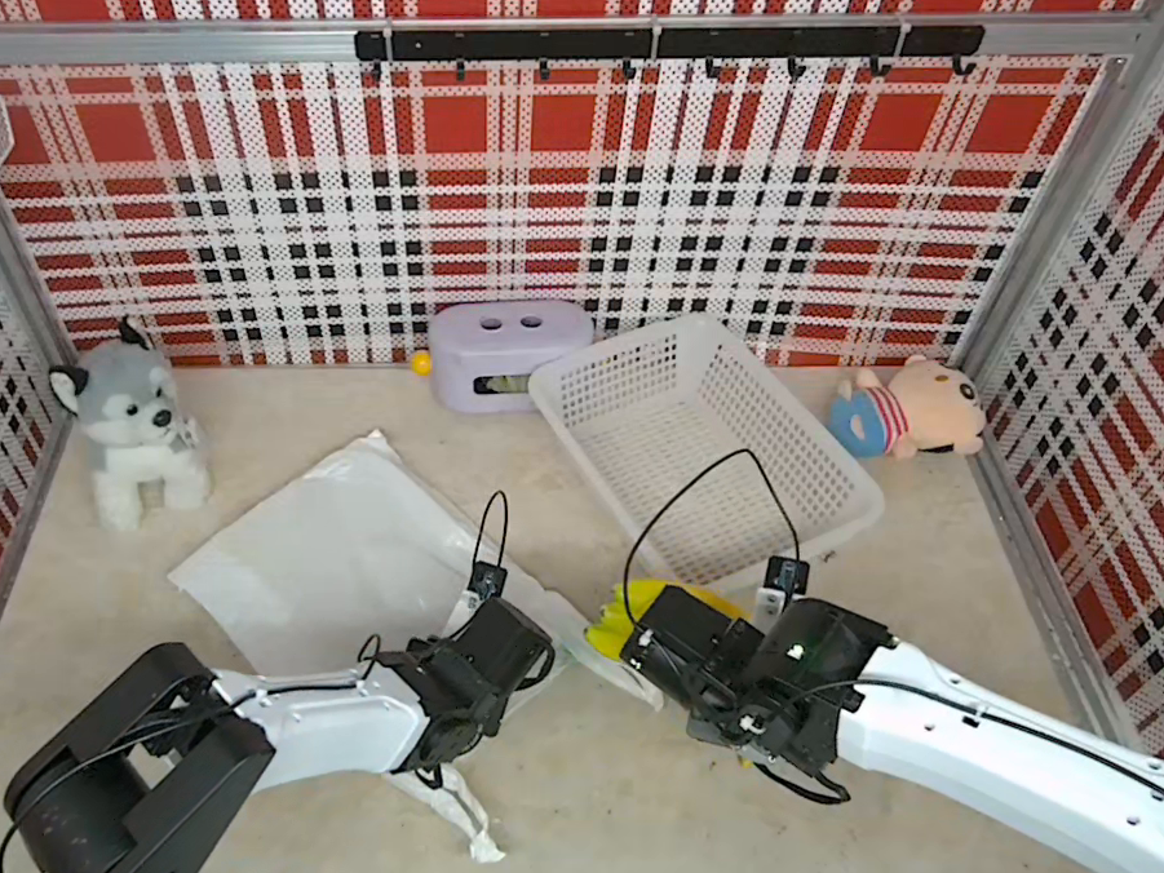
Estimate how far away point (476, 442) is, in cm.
115.2
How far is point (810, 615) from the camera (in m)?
0.562
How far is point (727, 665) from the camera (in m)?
0.598
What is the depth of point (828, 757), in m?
0.541
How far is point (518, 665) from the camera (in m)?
0.744
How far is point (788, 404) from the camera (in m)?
1.072
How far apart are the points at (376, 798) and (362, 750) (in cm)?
30.7
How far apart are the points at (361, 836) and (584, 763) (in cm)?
22.0
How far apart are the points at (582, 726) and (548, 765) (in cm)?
5.1
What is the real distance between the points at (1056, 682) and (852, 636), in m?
0.578
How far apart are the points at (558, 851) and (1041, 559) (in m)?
0.685
